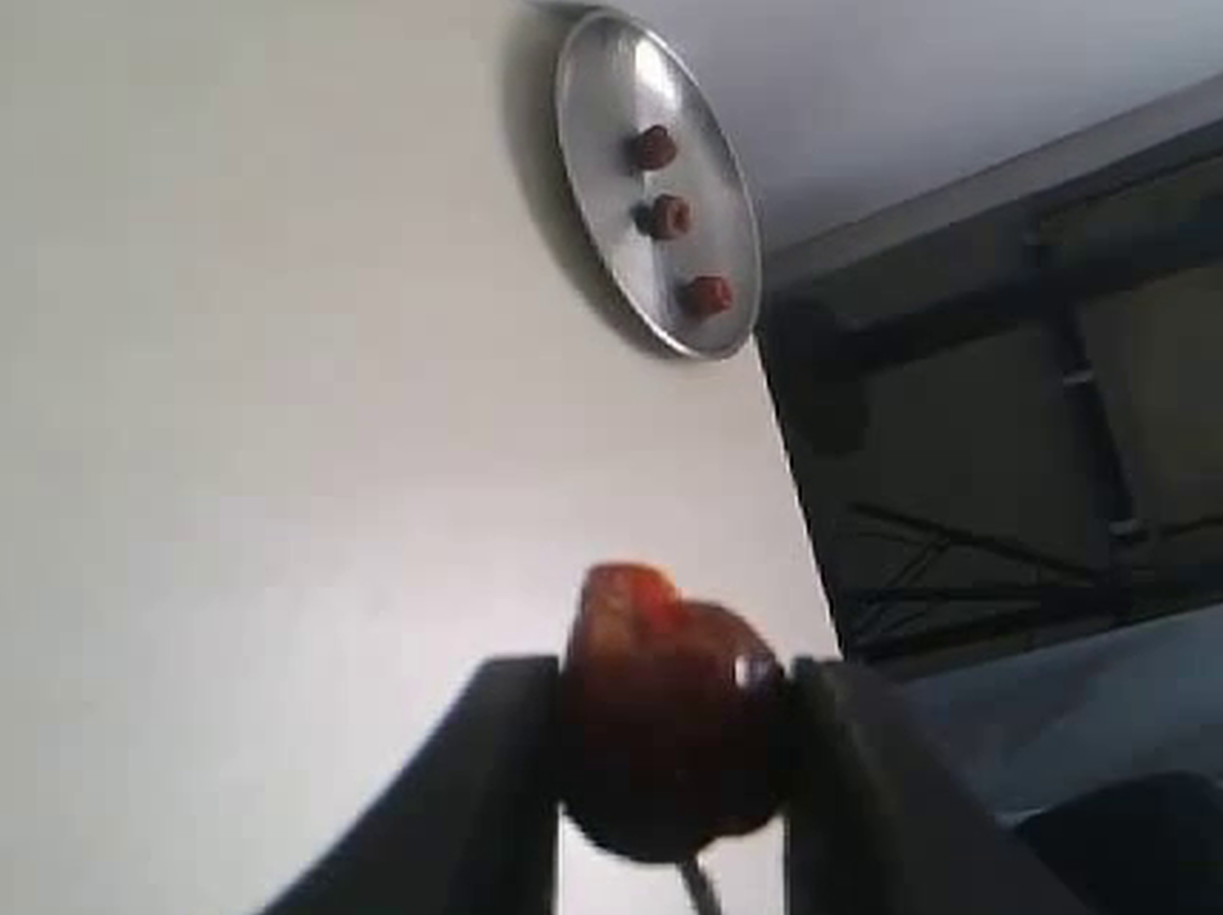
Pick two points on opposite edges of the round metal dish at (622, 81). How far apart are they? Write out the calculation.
Real size ≈ 20.3 cm
Edges: (576, 23), (738, 347)
Size in pixels = sqrt((738 - 576)^2 + (347 - 23)^2) = 362 px
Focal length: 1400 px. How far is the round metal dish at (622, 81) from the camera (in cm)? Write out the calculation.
Distance = focal length * real size / size in pixels = 1400 * 20.3 / 362 = 78.5 cm
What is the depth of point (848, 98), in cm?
108.0
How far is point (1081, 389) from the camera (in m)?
3.713
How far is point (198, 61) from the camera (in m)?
0.533
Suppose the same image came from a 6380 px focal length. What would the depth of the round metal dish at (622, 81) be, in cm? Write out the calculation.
Distance = focal length * real size / size in pixels = 6380 * 20.3 / 362 = 357.8 cm
